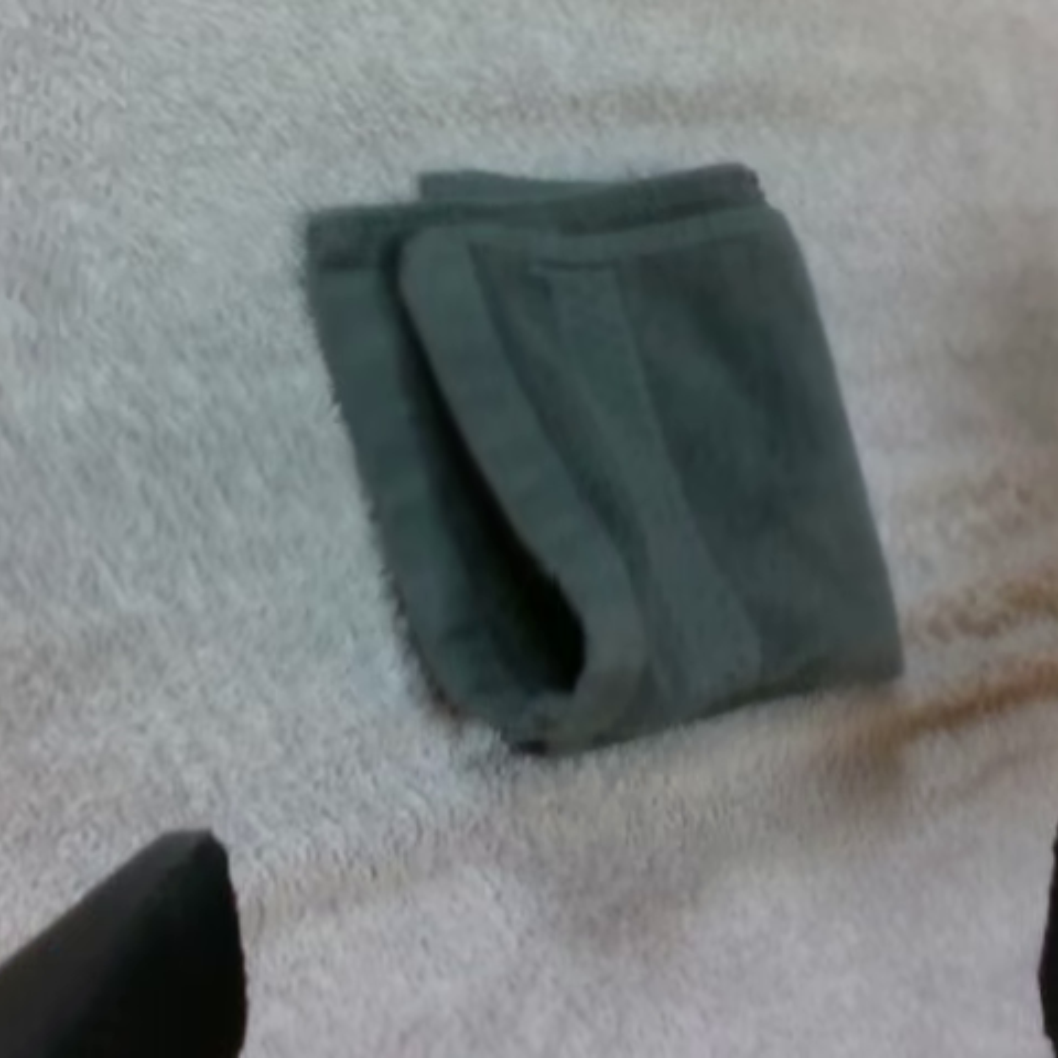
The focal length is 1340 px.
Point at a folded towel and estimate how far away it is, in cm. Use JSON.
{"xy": [600, 461], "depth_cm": 33.0}
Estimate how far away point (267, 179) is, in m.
0.322
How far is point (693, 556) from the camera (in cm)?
34.6
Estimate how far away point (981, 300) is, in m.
0.491
